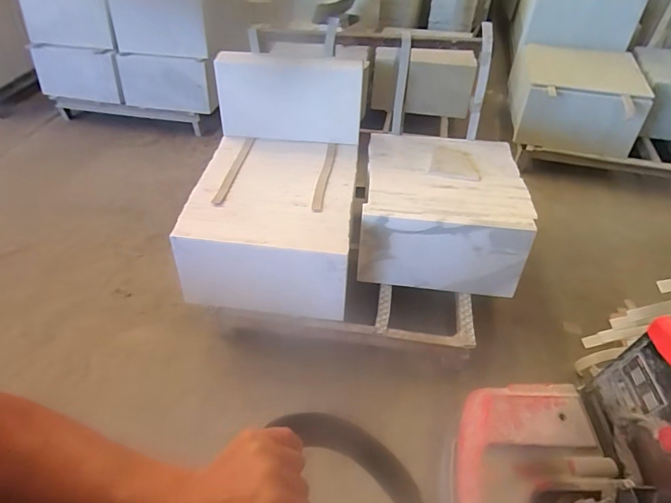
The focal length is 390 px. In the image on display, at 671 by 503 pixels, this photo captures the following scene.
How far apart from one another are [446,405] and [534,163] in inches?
63.24

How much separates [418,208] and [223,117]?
166.1 cm

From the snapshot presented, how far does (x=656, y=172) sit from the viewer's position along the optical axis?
219.4 cm

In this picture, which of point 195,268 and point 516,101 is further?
point 516,101

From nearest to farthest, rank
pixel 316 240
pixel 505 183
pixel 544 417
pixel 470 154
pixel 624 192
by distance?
pixel 544 417 < pixel 316 240 < pixel 505 183 < pixel 470 154 < pixel 624 192

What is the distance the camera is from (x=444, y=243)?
4.724 feet

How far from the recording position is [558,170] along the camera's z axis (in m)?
2.323

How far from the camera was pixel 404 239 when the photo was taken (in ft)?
4.739

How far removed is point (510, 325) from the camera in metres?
1.670

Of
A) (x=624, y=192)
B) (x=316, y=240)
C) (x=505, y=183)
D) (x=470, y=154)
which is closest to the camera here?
(x=316, y=240)

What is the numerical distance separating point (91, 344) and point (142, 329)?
296mm

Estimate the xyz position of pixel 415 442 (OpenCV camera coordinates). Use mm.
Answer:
(315, 753, 1535)

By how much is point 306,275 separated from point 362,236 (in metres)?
0.265

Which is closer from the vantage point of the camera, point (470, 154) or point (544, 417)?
point (544, 417)

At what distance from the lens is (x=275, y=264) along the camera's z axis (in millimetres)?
1378

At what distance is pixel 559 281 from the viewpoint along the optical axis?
184.7 cm

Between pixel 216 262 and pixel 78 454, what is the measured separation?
1.131m

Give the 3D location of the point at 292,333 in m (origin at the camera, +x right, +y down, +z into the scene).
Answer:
(-0.171, 0.329, 1.554)

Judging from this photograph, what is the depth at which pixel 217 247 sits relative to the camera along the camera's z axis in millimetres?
1378

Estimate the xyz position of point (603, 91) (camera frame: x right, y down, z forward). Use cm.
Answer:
(143.3, -85.6, 208.2)

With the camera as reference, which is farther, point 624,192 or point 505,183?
point 624,192

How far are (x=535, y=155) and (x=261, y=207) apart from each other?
5.640 ft

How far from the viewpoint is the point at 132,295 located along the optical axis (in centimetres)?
187.4
